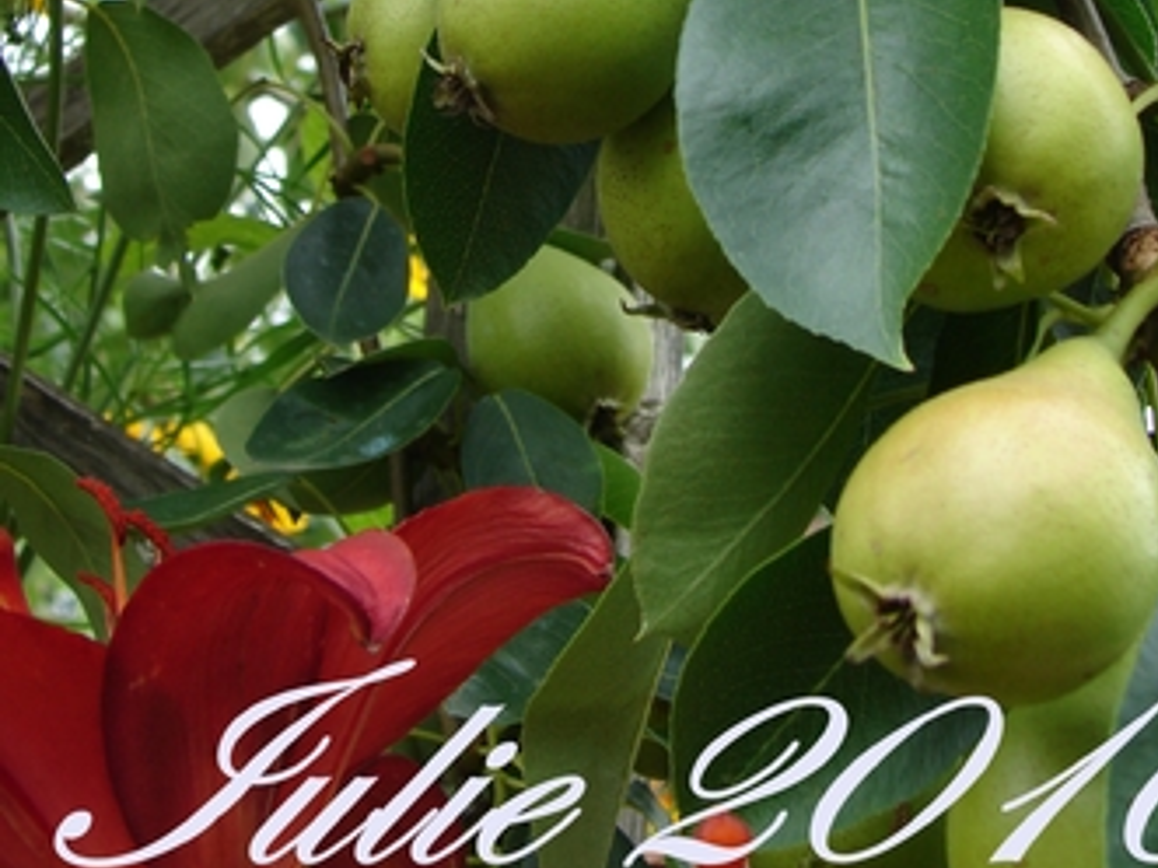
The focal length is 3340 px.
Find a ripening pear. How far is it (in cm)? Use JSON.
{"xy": [1009, 530], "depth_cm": 53.5}
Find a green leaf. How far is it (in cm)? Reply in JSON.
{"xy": [844, 96], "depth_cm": 59.3}
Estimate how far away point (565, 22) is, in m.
0.62
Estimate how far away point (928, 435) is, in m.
0.55
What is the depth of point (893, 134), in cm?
58.1
